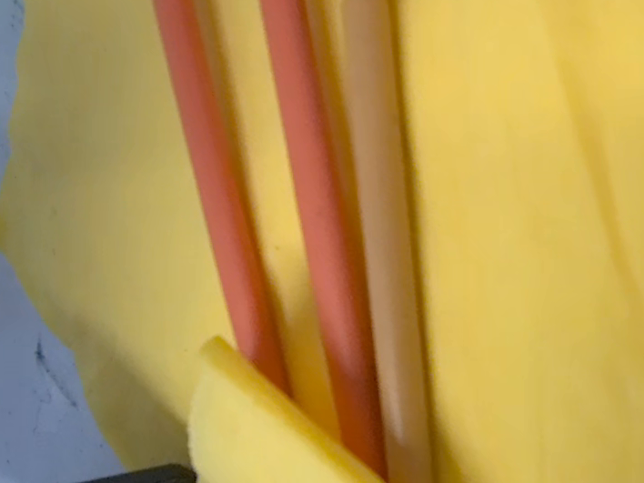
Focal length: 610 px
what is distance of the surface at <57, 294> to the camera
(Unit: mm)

Around 196mm.

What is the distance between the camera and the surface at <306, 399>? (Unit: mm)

The depth is 117mm.

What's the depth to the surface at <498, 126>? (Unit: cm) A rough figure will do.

The surface at <498, 126> sits about 8cm away.

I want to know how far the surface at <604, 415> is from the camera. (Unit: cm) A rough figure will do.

Roughly 7cm from the viewpoint.

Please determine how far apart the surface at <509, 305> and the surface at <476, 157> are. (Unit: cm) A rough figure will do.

approx 2cm

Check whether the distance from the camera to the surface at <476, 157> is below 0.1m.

Yes.

